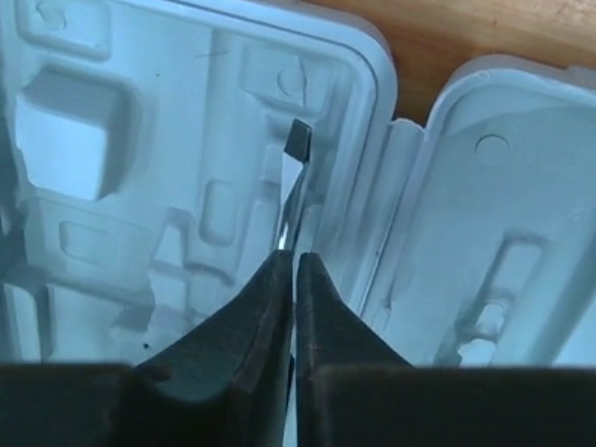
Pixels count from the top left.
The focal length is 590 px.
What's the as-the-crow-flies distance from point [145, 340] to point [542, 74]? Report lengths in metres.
0.15
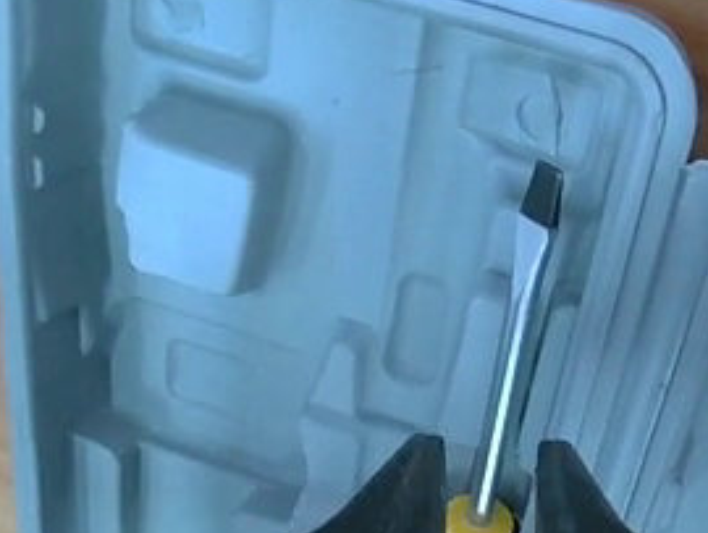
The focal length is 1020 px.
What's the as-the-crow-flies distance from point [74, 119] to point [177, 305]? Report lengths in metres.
0.04
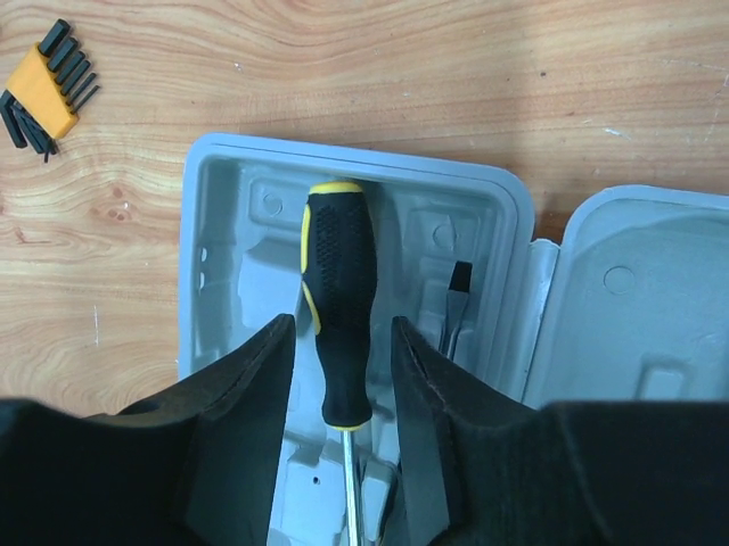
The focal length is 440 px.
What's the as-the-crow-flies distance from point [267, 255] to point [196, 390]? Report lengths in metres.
0.09
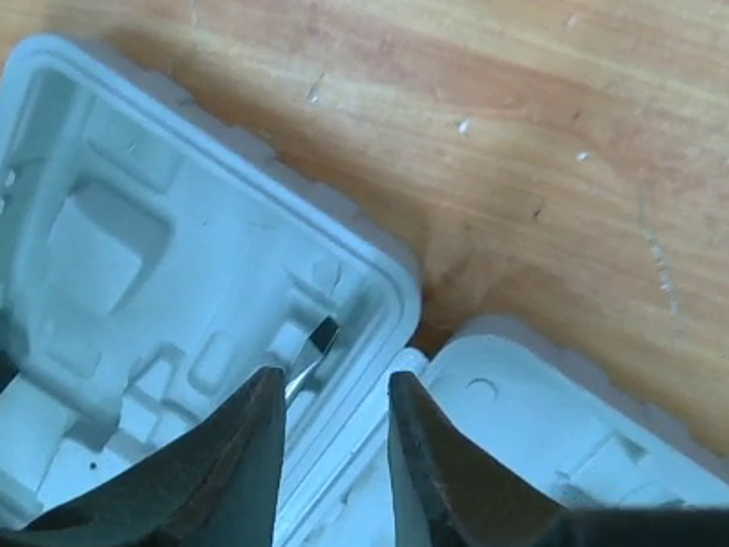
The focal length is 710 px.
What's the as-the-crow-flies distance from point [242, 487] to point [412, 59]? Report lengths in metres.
0.12
